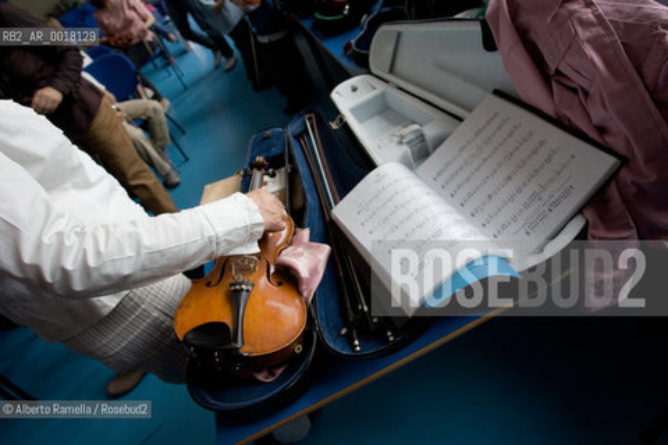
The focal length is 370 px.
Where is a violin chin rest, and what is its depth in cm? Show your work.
Position in the image: (210, 335)
Endpoints: (184, 337), (231, 335)
Size in pixels = sqrt((231 - 184)^2 + (337 - 335)^2) = 47 px
True size: about 8.0 cm
Depth = focal length * true size / size in pixels = 370 * 8.0 / 47 = 63.0 cm
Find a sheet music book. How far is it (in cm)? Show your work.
Position in the image: (478, 192)
Endpoints: (344, 231), (614, 156)
Size in pixels = sqrt((614 - 344)^2 + (231 - 156)^2) = 280 px
True size: about 49.6 cm
Depth = focal length * true size / size in pixels = 370 * 49.6 / 280 = 65.5 cm
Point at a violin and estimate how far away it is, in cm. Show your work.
Position in the image: (244, 308)
Endpoints: (221, 369), (266, 163)
Size in pixels = sqrt((266 - 221)^2 + (369 - 163)^2) = 211 px
True size: about 38.6 cm
Depth = focal length * true size / size in pixels = 370 * 38.6 / 211 = 67.7 cm
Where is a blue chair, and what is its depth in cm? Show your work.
Position in the image: (124, 84)
Endpoints: (98, 57), (188, 159)
Size in pixels = sqrt((188 - 98)^2 + (159 - 57)^2) = 136 px
True size: about 70.2 cm
Depth = focal length * true size / size in pixels = 370 * 70.2 / 136 = 191.0 cm
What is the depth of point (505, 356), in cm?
100.9
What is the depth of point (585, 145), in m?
0.616
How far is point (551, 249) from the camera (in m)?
0.596
